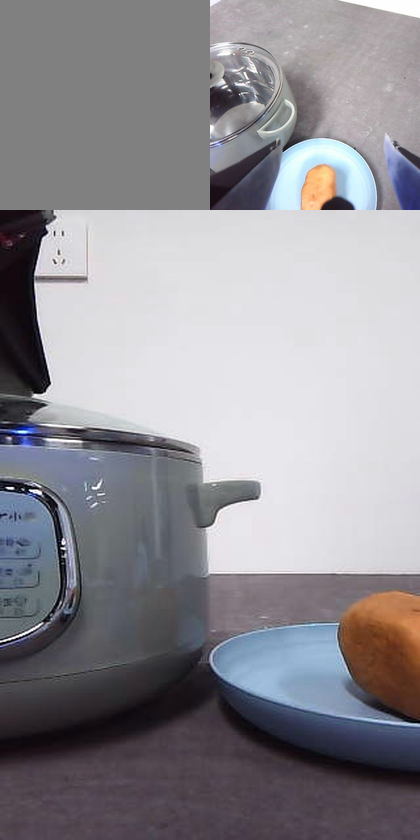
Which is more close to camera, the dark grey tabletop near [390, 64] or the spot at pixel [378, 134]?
the spot at pixel [378, 134]
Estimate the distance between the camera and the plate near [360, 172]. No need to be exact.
38 centimeters
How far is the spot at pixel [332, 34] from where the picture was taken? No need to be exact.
65 centimeters
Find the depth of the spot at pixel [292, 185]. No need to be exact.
38 centimeters
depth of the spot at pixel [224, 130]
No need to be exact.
46 centimeters
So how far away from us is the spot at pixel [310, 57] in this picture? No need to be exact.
60 centimeters
